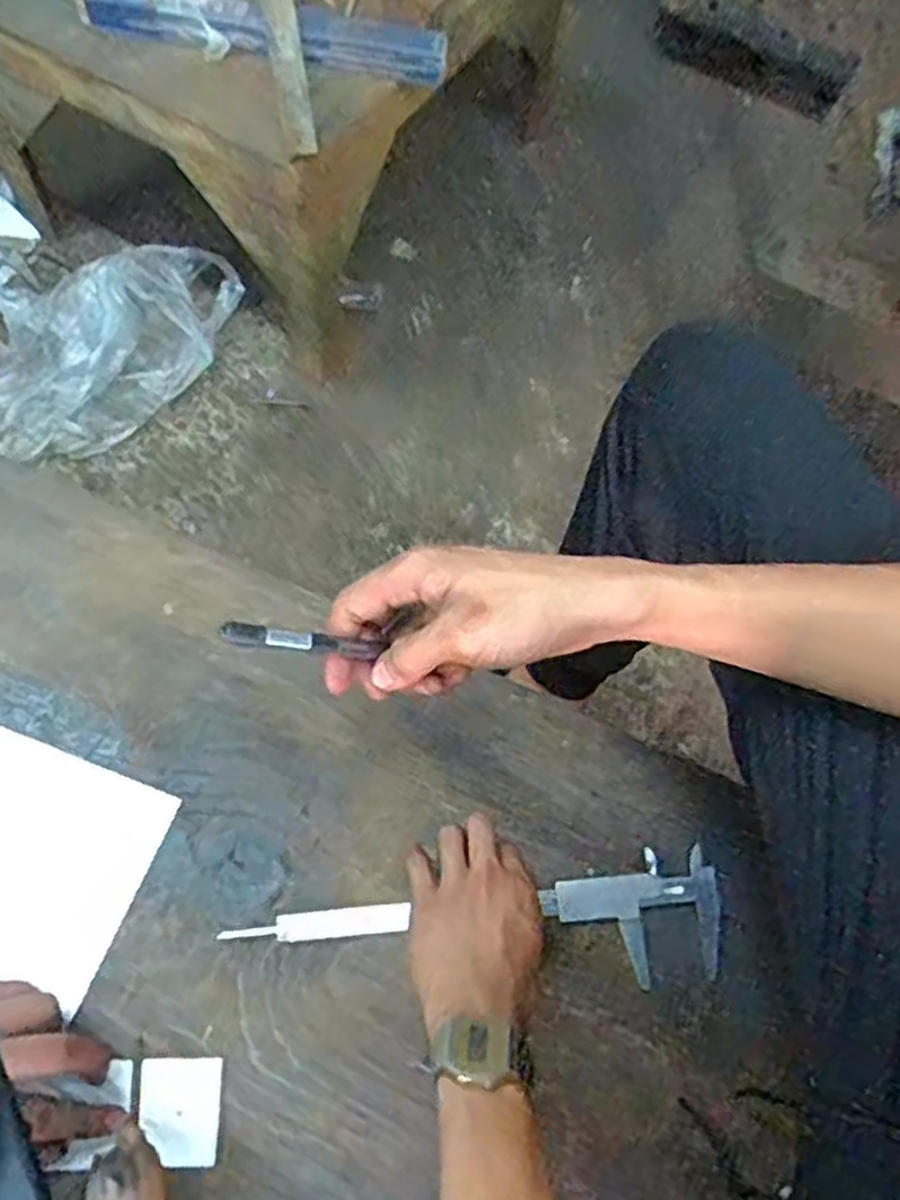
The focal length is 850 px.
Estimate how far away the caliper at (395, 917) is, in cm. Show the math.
Endpoints: (223, 939), (712, 866)
Actual span ≈ 31.3 cm
Span in the image = √((712 - 223)² + (939 - 866)²) = 494 px
Distance from the camera = focal length × actual span / span in the image = 850 × 31.3 / 494 = 53.9 cm
